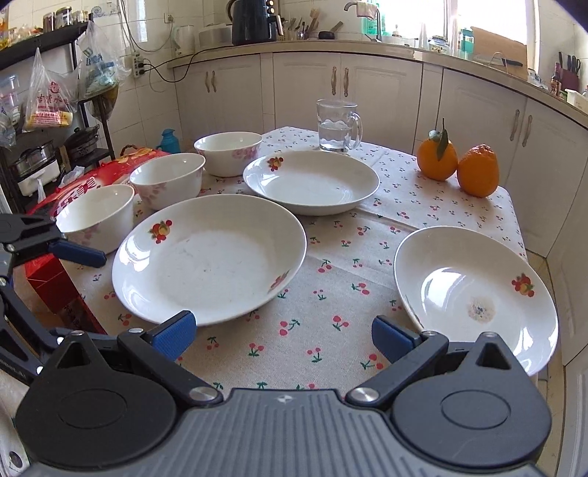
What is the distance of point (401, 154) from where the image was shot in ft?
1.688

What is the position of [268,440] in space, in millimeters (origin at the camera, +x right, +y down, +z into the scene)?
(-3, 35, 42)

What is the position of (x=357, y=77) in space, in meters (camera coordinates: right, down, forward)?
(0.326, -0.783, 1.016)

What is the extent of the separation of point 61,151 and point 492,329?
157.7cm

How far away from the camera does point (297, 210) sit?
299 mm

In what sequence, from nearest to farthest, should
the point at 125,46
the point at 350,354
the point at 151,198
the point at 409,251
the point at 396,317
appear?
the point at 350,354 → the point at 396,317 → the point at 409,251 → the point at 151,198 → the point at 125,46

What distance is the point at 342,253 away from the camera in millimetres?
278

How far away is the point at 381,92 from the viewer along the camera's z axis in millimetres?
1003

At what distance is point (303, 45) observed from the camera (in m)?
1.012

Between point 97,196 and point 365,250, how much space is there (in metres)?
0.346

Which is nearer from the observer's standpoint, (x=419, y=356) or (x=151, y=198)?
(x=419, y=356)

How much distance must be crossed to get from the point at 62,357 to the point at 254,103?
1597 mm

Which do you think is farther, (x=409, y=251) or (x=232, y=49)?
(x=232, y=49)

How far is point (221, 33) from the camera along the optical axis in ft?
4.269

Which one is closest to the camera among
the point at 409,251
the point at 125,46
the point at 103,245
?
the point at 409,251

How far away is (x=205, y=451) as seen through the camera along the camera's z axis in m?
0.039

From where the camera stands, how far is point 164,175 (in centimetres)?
37.5

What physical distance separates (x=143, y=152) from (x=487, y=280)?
78.5 cm

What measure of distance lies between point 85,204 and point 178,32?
1797mm

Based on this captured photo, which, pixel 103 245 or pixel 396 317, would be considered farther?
pixel 103 245

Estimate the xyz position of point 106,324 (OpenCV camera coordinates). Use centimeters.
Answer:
(-16.0, 6.5, 20.2)

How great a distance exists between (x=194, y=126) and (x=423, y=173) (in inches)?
69.55

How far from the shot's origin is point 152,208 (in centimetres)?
33.3
